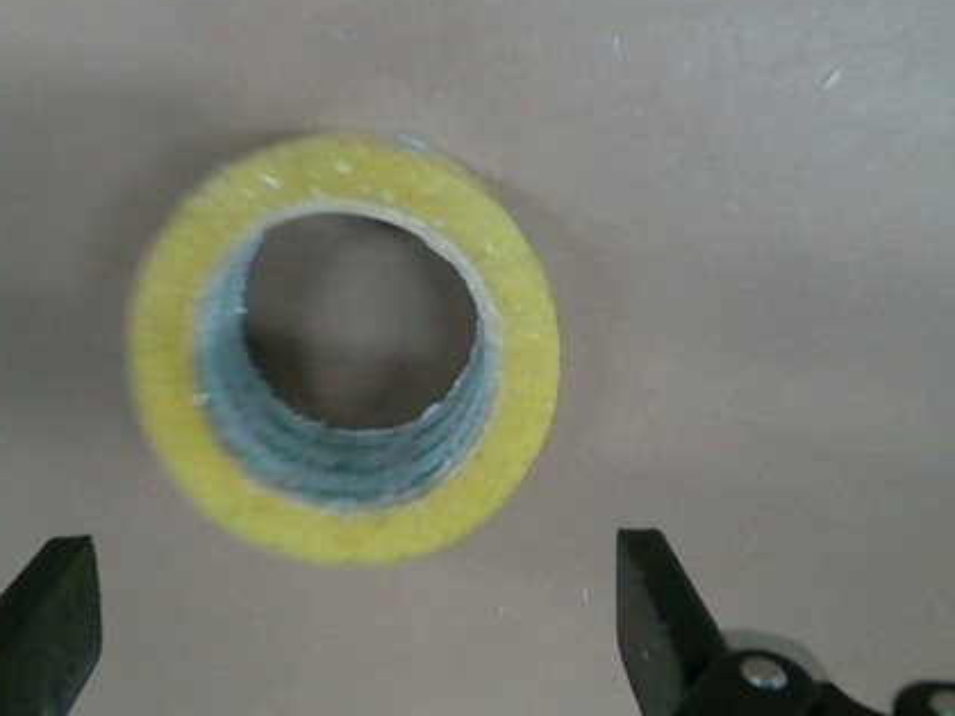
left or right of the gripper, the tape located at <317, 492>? left
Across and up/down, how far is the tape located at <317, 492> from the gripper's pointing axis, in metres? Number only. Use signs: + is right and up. [-0.016, -0.021]
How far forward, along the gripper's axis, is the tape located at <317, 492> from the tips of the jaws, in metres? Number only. 0.074
